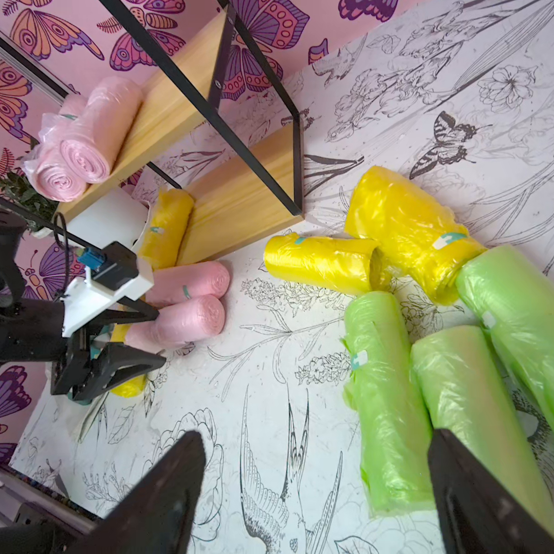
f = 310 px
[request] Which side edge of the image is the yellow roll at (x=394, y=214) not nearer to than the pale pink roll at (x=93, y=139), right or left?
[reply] left
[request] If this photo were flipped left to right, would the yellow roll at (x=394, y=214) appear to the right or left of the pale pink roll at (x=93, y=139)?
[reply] left
